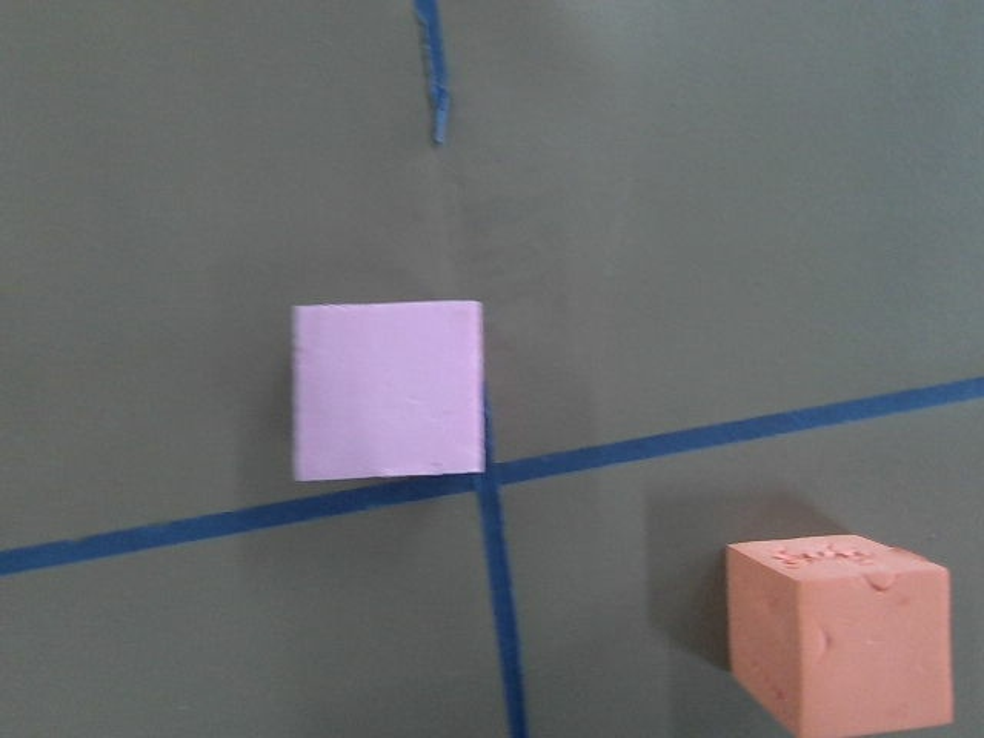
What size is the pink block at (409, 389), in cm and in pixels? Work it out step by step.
Physical size ≈ 6.3 cm
Edges: (293, 393), (481, 387)
Size in the image = √((481 − 293)² + (393 − 387)²) = 188 px
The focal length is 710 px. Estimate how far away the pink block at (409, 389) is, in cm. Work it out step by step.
Depth = focal length × physical size / size in the image = 710 × 6.3 / 188 = 23.8 cm
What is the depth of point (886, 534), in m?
0.327
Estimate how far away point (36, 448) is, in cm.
28.1
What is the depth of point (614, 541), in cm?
31.0
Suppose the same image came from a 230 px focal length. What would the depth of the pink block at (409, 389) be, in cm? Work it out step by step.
Depth = focal length × physical size / size in the image = 230 × 6.3 / 188 = 7.7 cm
